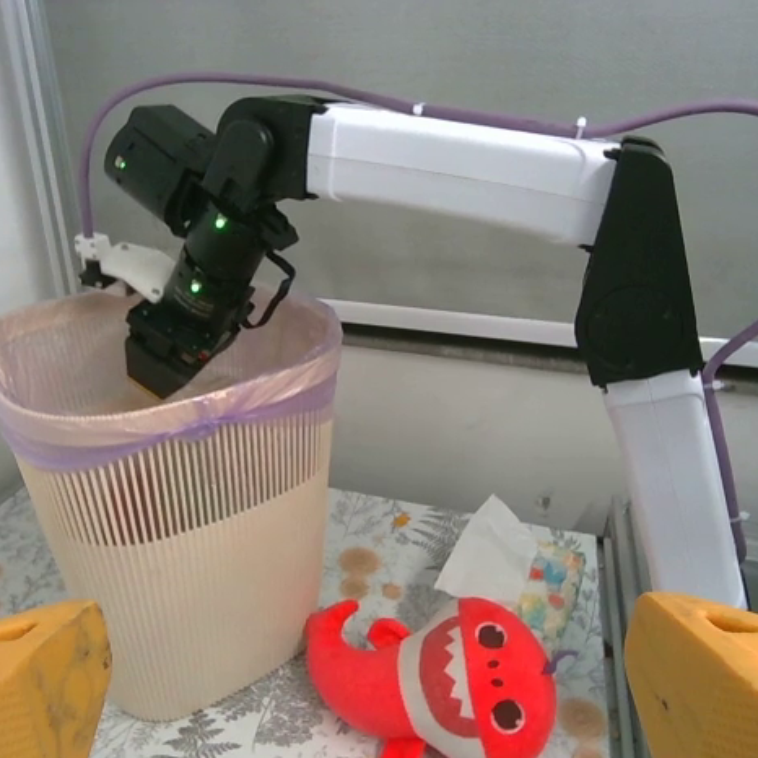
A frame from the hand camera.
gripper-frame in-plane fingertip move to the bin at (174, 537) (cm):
12.7 left, then 20.6 down
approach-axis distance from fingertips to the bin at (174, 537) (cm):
28.0
